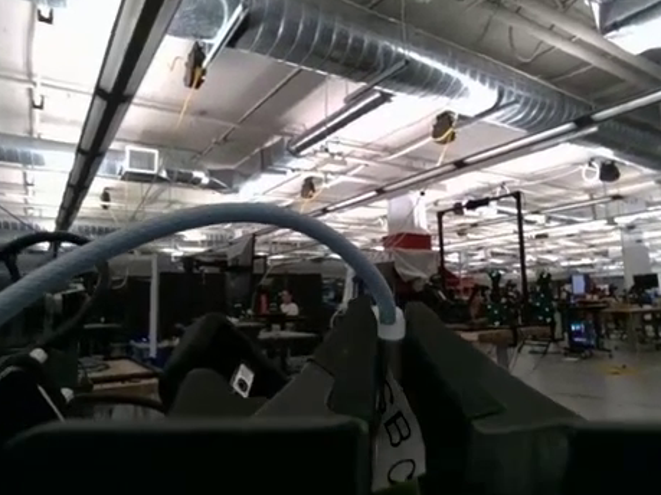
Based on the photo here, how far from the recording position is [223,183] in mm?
4974

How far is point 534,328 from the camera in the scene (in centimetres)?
301.9

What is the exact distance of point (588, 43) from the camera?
3.21 m

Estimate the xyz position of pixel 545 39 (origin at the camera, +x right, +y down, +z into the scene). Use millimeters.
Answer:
(1460, -1415, 3098)

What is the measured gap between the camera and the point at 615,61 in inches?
132.93

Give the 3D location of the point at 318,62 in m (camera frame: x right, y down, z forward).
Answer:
(-0.066, -1.091, 2.740)

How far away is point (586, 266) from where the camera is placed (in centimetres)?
543.7

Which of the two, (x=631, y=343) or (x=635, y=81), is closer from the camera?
(x=635, y=81)

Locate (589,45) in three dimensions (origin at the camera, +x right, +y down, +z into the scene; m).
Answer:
(1.846, -1.440, 3.229)

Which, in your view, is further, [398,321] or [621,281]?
[621,281]

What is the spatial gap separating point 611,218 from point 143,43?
5254mm

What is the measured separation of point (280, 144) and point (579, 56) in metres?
2.67

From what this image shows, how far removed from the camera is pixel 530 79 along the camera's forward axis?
3472mm

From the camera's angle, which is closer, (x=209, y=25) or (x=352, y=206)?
(x=209, y=25)

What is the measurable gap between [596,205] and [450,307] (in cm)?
313.7

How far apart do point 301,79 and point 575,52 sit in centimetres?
200.2

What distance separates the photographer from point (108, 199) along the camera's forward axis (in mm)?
4949

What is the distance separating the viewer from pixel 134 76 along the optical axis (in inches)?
95.83

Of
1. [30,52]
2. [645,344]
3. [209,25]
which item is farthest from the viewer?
[645,344]

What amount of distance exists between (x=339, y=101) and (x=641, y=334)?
428.2 cm

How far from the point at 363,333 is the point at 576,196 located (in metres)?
6.06

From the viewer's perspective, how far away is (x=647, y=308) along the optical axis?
5.11m

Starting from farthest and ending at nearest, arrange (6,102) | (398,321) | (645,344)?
1. (645,344)
2. (6,102)
3. (398,321)
